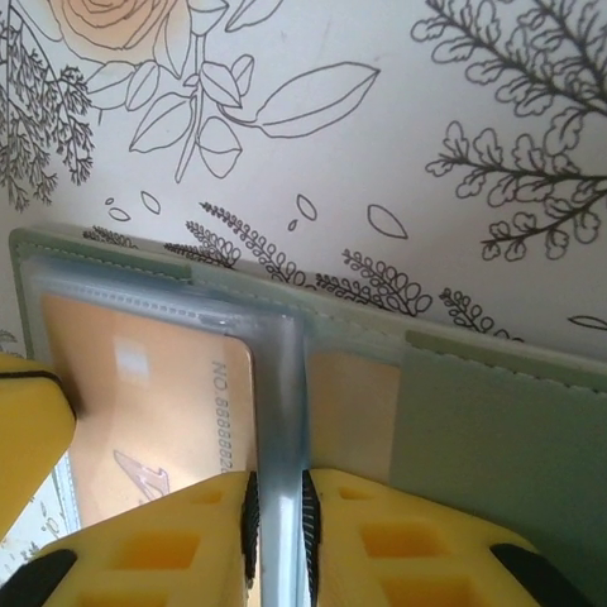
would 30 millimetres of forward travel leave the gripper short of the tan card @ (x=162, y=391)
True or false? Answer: False
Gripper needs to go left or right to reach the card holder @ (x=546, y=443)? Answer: Right
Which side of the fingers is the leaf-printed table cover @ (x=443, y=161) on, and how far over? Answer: Right by 21 millimetres
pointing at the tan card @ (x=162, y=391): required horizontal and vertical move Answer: Left by 24 millimetres / up by 12 millimetres
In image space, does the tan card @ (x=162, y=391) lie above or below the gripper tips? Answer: Above
